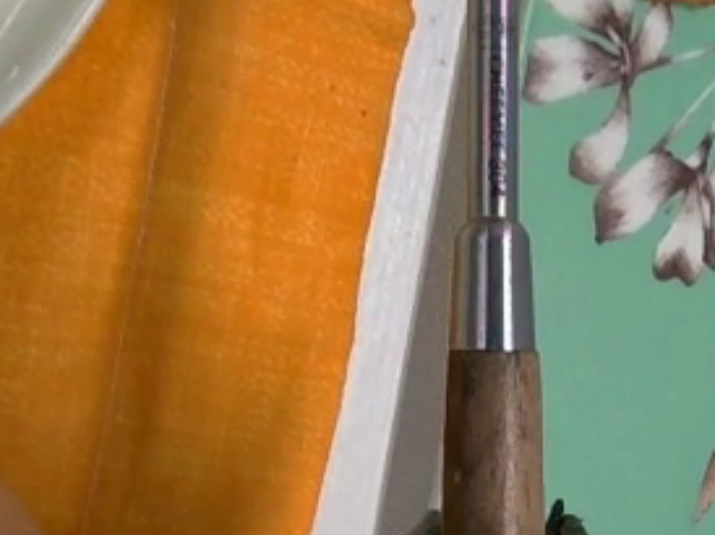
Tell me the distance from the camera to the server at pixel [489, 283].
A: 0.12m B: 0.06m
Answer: A: 0.12m
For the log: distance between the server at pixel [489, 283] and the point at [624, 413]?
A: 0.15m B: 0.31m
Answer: A: 0.15m
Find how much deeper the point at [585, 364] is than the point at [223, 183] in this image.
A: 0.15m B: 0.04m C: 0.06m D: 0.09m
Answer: B: 0.04m
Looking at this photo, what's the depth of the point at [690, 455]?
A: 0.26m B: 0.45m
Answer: A: 0.26m
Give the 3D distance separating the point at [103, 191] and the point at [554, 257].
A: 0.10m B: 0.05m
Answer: A: 0.10m
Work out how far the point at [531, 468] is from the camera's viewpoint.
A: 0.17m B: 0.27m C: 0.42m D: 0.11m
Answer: D: 0.11m
